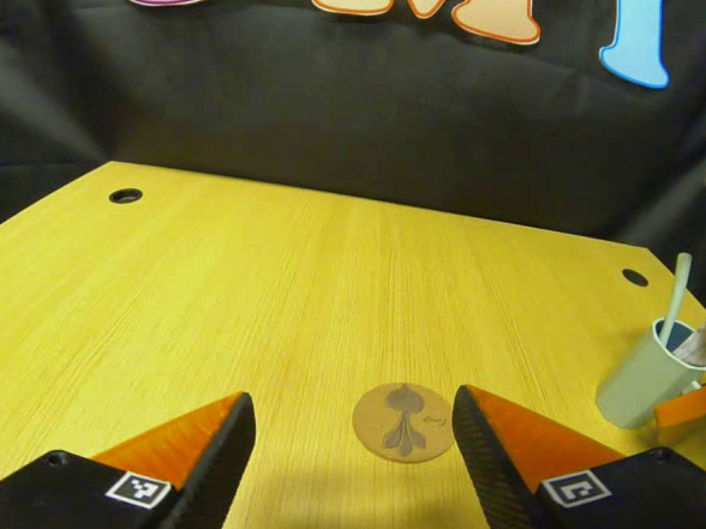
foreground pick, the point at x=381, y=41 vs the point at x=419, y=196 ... the point at x=381, y=41
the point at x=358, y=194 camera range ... 61.3 cm
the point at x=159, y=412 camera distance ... 24.1 cm
